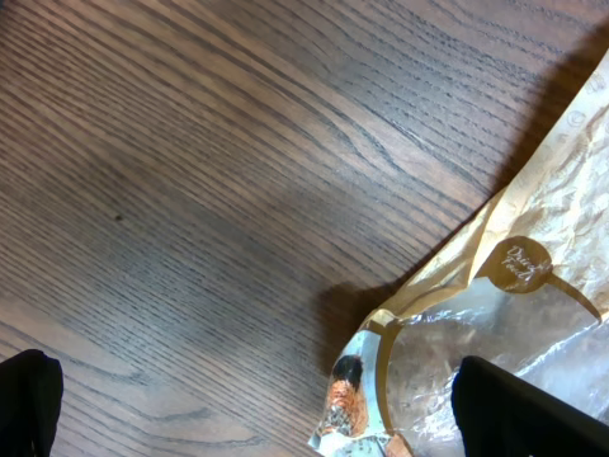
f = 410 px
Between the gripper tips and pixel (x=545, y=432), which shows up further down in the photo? pixel (x=545, y=432)
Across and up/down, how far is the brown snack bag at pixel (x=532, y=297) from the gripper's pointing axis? right: 4.3 inches / down: 0.8 inches
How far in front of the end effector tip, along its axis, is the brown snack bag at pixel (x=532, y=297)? 2.4 inches
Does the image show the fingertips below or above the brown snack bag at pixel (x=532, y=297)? below
